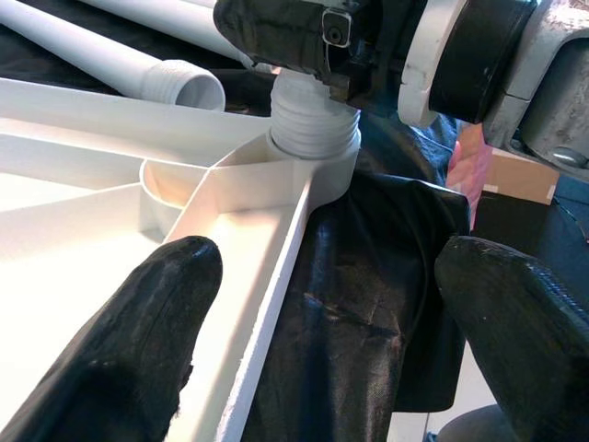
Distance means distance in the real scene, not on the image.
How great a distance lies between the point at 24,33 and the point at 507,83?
0.34 metres

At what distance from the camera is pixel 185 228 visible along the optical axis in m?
0.16

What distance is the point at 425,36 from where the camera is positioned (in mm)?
113

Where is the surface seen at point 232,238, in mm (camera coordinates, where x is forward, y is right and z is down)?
(178, -33, 8)

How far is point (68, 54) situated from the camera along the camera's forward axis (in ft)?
0.82

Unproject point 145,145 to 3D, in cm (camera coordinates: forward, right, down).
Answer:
(22.0, -9.3, -4.5)

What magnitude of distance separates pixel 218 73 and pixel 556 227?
3.172 feet

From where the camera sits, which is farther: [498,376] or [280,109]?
[280,109]

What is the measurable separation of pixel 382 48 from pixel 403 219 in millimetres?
97

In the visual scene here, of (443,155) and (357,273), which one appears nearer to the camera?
(357,273)

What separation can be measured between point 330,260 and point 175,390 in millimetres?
118

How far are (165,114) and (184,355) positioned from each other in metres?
0.17

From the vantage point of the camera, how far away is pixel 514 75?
0.11m

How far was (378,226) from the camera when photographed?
0.19 metres

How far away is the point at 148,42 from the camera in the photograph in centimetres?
31.7

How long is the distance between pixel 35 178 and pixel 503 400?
0.22 m

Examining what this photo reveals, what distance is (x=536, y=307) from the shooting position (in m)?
0.07

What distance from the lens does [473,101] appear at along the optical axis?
0.12 metres

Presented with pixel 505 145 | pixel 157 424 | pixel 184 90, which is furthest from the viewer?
pixel 184 90

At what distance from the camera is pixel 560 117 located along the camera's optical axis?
0.348ft

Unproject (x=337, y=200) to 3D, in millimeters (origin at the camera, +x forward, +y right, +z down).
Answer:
(202, 20, -11)

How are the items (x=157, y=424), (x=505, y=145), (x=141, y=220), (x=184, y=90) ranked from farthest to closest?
(x=184, y=90) → (x=141, y=220) → (x=505, y=145) → (x=157, y=424)

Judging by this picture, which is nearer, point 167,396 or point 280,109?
point 167,396
